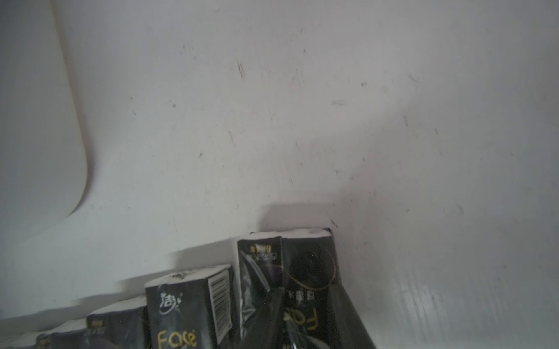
Operator check: the packets left or right of TCP? Answer in a sentence.
=> To center on the packets, the arm must translate left.
Looking through the gripper camera, what's the vertical distance between the gripper's aim line and the packets? Answer in a sentence.
=> The TCP, moving up or down in the tool frame to center on the packets, needs to go 3 mm down.
